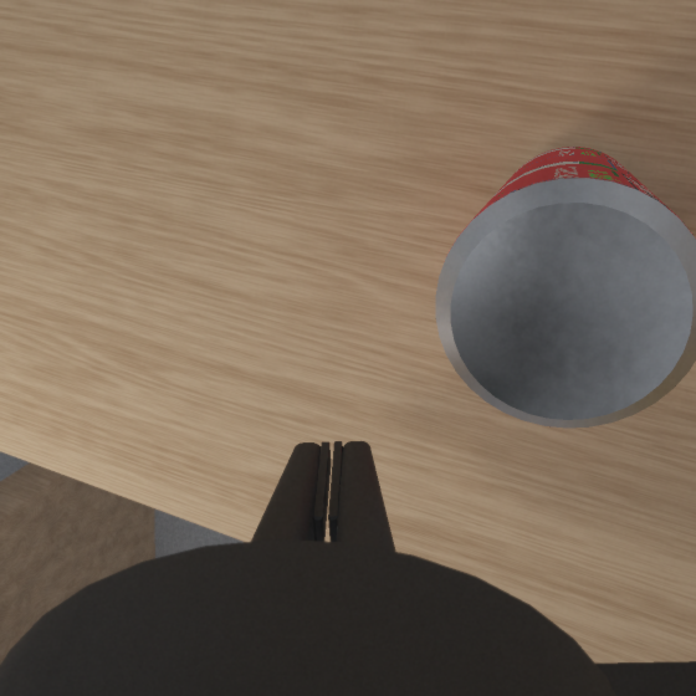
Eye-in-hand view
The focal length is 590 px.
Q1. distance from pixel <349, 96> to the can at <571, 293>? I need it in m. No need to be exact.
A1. Looks like 0.17 metres.

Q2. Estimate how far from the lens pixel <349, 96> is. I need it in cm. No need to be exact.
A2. The camera is 25 centimetres from pixel <349, 96>.

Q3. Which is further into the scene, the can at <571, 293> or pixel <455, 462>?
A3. I think pixel <455, 462>.

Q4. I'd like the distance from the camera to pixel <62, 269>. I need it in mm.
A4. I'd estimate 330 millimetres.

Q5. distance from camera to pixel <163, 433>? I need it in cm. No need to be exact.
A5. That's 35 centimetres.

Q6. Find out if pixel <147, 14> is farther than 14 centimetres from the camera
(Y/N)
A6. Y

